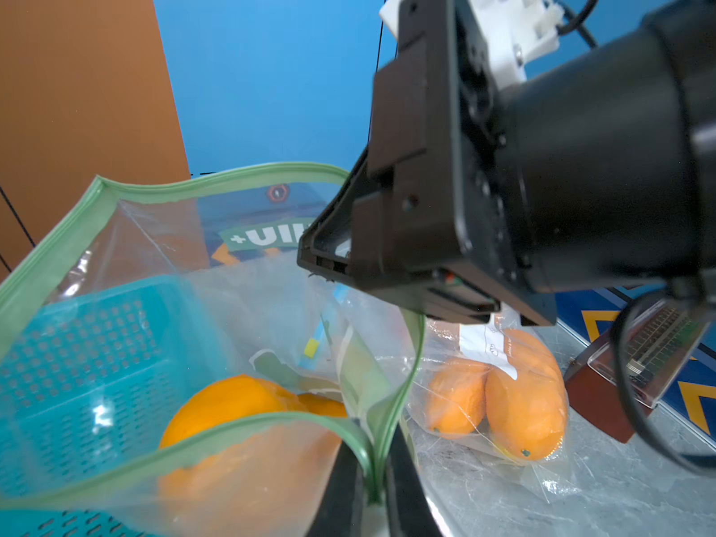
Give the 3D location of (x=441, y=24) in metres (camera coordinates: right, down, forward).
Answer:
(0.017, -0.046, 0.059)

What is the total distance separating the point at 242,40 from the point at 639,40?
1.602ft

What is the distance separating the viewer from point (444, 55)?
5.6cm

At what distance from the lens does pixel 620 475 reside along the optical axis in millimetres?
356

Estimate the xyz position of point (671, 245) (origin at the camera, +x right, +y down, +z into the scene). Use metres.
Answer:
(0.061, -0.004, 0.055)

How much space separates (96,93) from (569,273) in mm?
521

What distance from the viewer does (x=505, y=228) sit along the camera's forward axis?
0.229 ft

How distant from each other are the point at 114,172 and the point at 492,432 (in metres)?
0.57

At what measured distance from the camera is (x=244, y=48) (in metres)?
0.42

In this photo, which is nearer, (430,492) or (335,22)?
(430,492)

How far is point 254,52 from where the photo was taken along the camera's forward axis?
432mm

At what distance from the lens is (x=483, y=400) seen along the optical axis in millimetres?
319

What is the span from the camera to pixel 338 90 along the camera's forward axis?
1.702ft

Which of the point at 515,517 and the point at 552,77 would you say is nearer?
the point at 552,77

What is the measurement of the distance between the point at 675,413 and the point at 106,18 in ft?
3.03

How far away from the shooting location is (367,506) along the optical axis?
2.53 inches

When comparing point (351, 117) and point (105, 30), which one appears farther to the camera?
point (351, 117)
